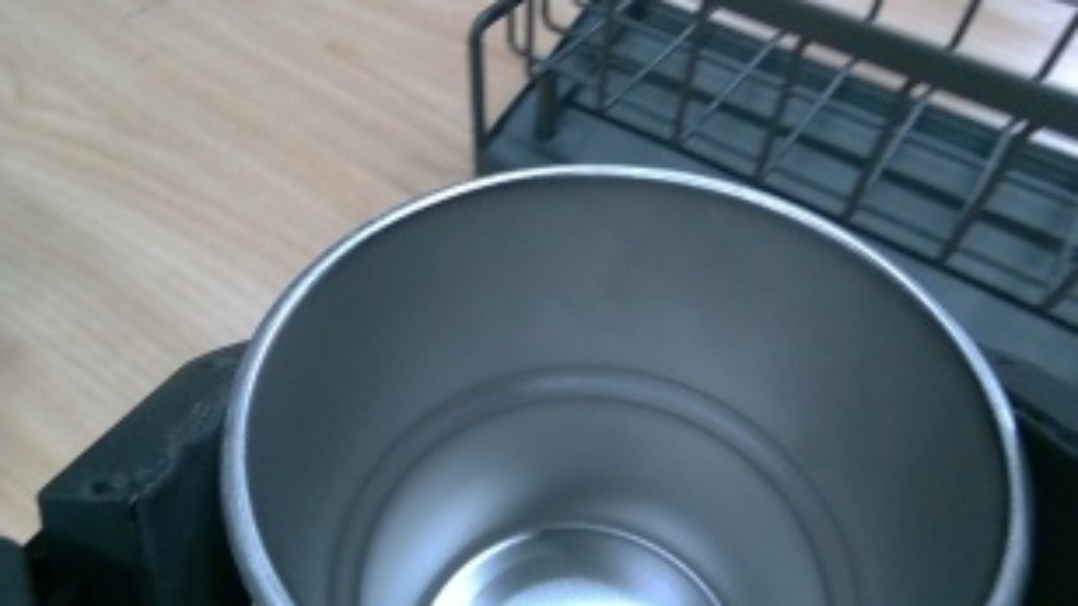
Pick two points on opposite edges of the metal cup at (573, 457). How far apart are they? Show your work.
Physical span ≈ 6.7 cm
Opposite edges: (225, 457), (1016, 457)
Apparent span = 1016 - 225 = 791 px
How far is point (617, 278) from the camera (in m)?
0.098
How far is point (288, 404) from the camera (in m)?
0.076
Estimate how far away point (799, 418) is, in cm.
9.3
